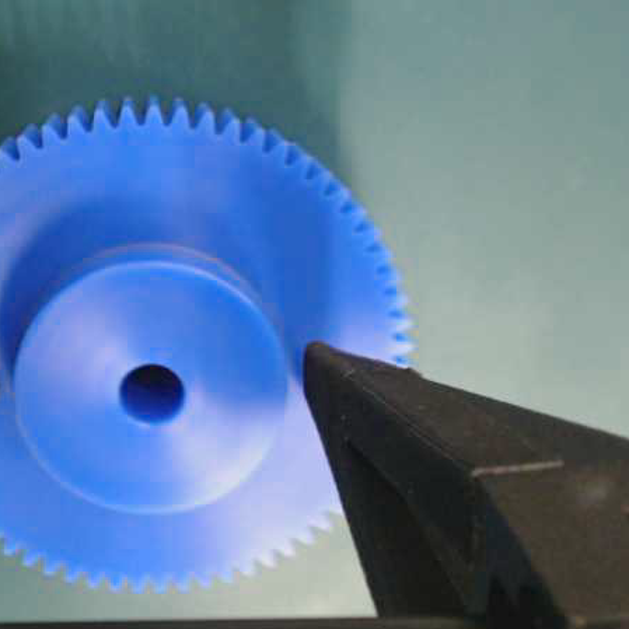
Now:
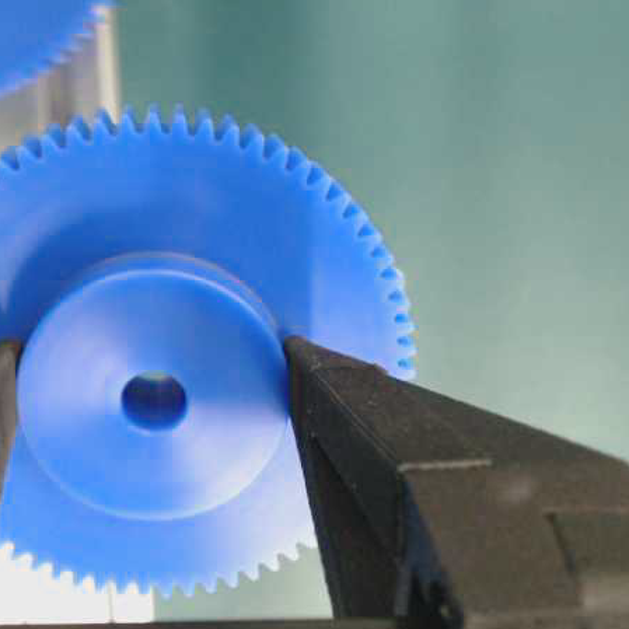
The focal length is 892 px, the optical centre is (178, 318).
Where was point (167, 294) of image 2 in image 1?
moved
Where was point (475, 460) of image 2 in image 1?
on the gripper
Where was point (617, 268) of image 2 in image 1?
[519, 265]
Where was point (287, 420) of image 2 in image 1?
moved
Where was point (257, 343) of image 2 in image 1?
moved
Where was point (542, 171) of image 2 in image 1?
[397, 109]
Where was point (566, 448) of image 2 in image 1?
on the gripper
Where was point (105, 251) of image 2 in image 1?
moved
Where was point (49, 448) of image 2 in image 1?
moved
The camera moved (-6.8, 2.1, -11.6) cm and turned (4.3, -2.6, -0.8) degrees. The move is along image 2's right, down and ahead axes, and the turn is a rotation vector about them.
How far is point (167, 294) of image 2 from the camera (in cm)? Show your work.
Same point in image 1: it moved, so can't triangulate
Depth: about 15.4 cm
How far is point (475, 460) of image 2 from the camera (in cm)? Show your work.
Same point in image 1: it moves with the camera, so can't triangulate
Depth: about 9.8 cm
